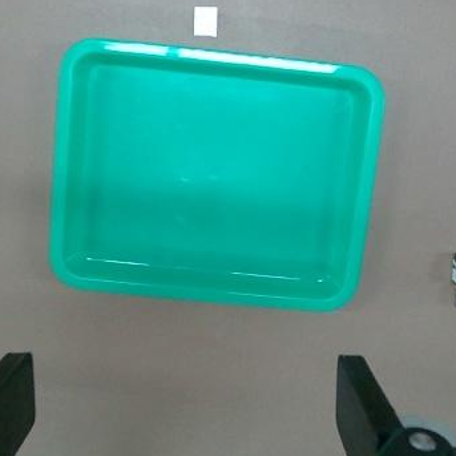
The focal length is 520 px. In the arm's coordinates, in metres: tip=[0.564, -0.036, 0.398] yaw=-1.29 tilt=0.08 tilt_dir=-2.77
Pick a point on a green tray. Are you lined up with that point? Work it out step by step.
Green tray: pixel (213, 173)
Where the gripper would land: (207, 165)
Error right in the image: about 0.006 m
Error up in the image: about -0.009 m
Image right, in the arm's axes = (cos(yaw), sin(yaw)) = (cos(-1.29), sin(-1.29)) = (0.277, -0.961)
Image up, in the arm's axes = (-sin(yaw), cos(yaw)) = (0.961, 0.277)
Move = error right * image right + error up * image up = 0.006 * (0.277, -0.961) + (-0.009) * (0.961, 0.277) = (-0.007, -0.008) m
New position = tip + move = (0.564, -0.036) + (-0.007, -0.008) = (0.557, -0.044) m
Length of the move = sqrt((-0.007)^2 + (-0.008)^2) = 0.011 m
Lined up (within 0.02 m)? 0.011 < 0.02, so yes
